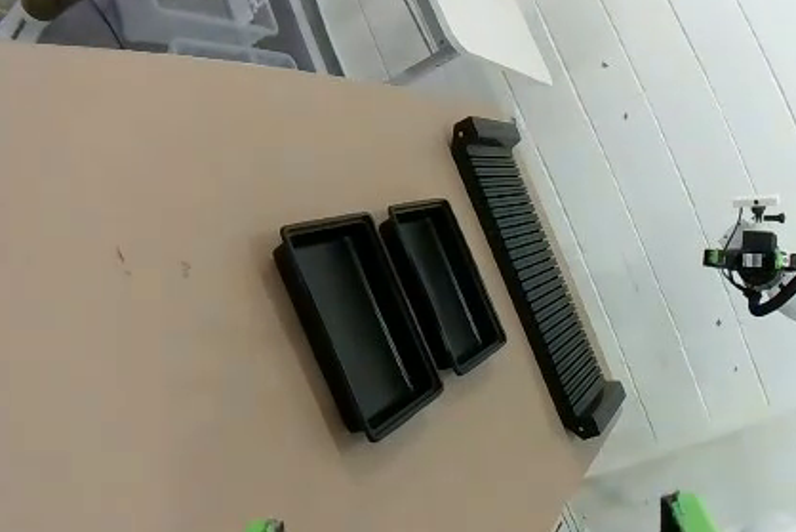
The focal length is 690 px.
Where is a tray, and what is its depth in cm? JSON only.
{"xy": [334, 266], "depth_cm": 62.0}
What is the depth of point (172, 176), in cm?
48.0
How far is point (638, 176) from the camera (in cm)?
210.8
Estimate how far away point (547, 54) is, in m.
2.165
